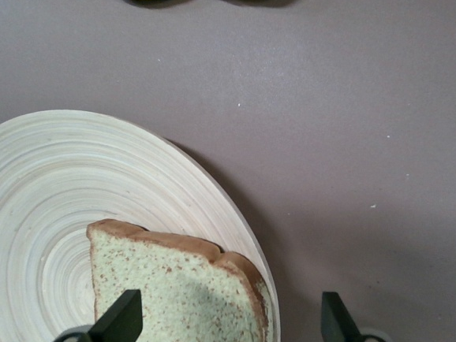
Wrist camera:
- distance from camera to the bread @ <207, 303>: 18.5cm
- the bread @ <207, 303> vertical alignment error from the gripper axis, hand camera: down by 1.4cm
- camera range to the plate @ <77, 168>: 22.6cm
- Aim at the plate image vertical direction: up
- gripper lateral delta to the bread @ <207, 303>: left by 1.7cm
- the plate lateral displacement from the jaws: left by 12.0cm
